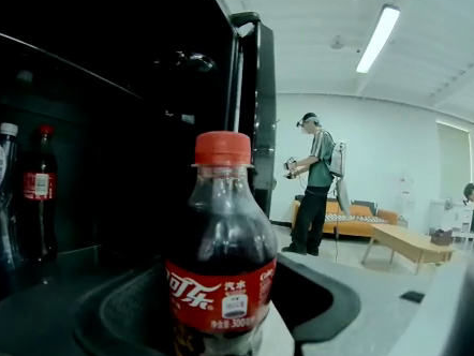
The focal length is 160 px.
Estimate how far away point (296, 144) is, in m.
2.965
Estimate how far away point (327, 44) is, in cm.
172.3
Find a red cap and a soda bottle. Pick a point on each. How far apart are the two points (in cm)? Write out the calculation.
Red cap: at (217, 147), depth ~ 7.7 cm
Soda bottle: at (222, 249), depth ~ 6.7 cm
Gap across the image ~ 4.6 cm
Depth gap = 7.7 - 6.7 = 1.0 cm
Distance = sqrt(gap across the image**2 + depth gap**2) = sqrt(4.6**2 + 1.0**2) = 4.7 cm
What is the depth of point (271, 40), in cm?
21.6
